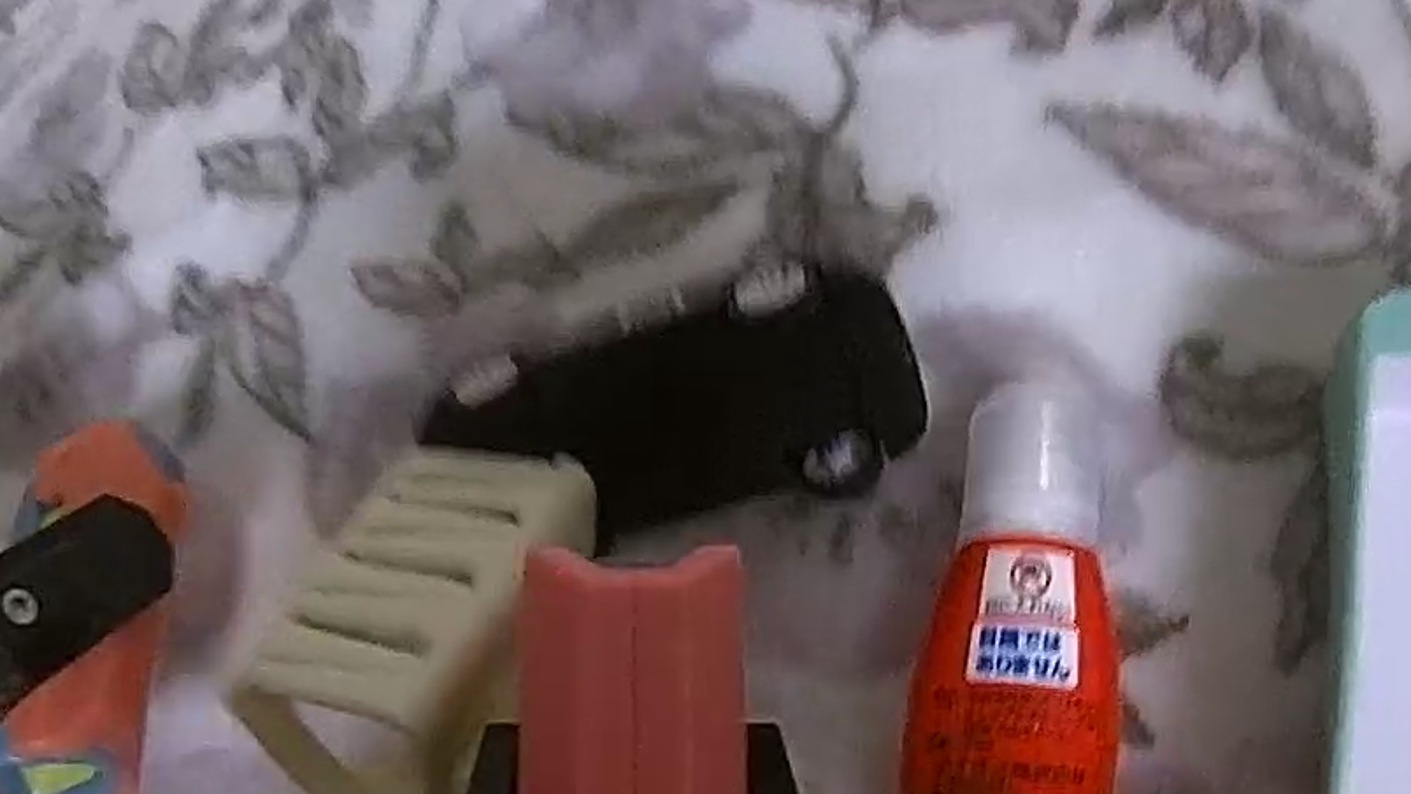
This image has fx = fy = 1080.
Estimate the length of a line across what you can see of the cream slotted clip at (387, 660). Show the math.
Real size: about 5.4 cm
Edge pixels: (306, 793), (513, 458)
Apparent size = sqrt((513 - 306)^2 + (793 - 458)^2) = 394 px
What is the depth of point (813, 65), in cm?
19.2
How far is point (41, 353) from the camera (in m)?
0.262
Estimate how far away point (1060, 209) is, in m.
0.161
